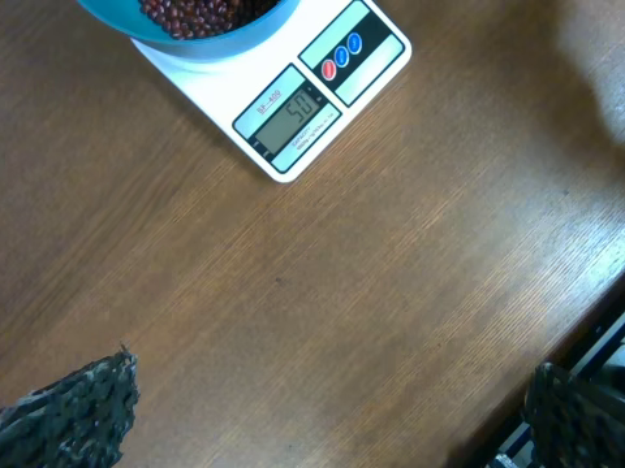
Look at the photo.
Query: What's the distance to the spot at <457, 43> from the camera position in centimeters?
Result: 34.2 cm
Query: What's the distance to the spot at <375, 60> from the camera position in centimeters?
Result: 32.8 cm
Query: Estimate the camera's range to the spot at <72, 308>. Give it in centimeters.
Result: 35.1 cm
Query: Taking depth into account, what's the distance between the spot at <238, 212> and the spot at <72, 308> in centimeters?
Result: 15.5 cm
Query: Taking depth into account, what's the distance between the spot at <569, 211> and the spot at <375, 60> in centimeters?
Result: 20.1 cm
